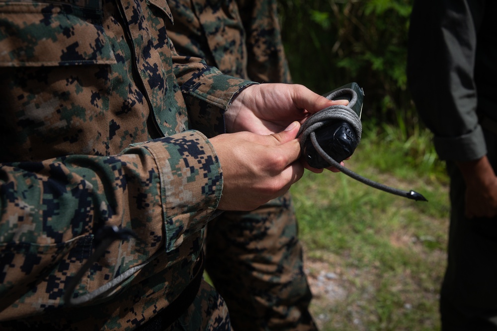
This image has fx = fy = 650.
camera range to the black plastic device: 817 millimetres
